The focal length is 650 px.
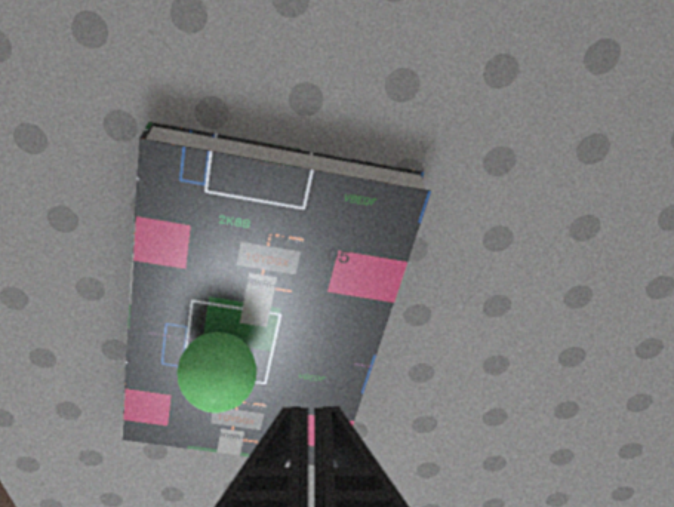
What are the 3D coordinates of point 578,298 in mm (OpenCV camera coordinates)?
(141, 26, 385)

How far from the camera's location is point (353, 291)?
0.348 m

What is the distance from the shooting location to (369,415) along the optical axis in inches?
16.94

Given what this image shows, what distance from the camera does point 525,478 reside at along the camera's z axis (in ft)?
1.539

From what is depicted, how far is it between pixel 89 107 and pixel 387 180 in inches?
5.91

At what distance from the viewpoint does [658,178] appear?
34.5cm

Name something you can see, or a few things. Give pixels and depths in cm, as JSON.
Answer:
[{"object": "book", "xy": [259, 277], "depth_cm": 34.1}, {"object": "ball", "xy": [217, 372], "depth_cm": 32.6}]

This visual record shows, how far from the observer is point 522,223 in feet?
1.167

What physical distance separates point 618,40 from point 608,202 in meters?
0.085

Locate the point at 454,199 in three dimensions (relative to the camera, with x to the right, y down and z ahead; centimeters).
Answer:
(6.2, -2.9, 34.6)

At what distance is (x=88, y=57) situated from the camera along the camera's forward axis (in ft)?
0.977

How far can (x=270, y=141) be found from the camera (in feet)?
1.064

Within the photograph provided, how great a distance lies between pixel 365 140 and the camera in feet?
1.070
